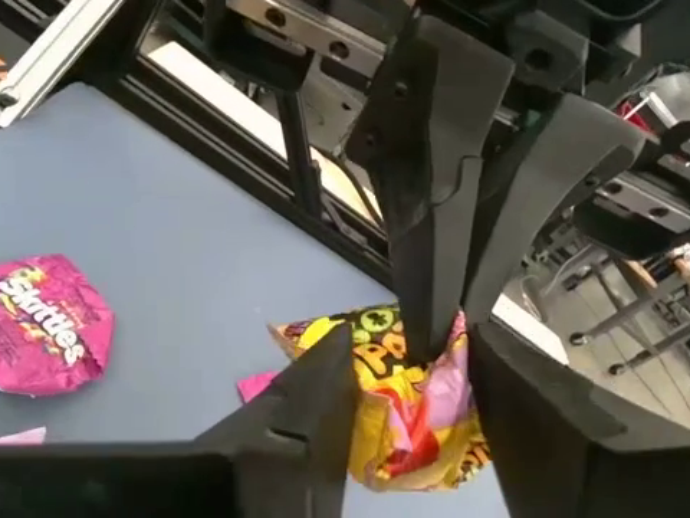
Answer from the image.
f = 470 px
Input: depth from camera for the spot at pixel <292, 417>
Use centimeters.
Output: 6.3cm
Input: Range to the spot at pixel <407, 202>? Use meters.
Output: 0.130m
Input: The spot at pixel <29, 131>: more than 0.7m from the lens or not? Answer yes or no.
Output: no
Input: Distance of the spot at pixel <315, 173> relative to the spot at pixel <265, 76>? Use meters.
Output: 0.291m
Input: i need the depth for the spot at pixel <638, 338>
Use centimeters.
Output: 361.2cm
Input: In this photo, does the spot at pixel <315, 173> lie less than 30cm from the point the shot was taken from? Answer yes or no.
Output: no
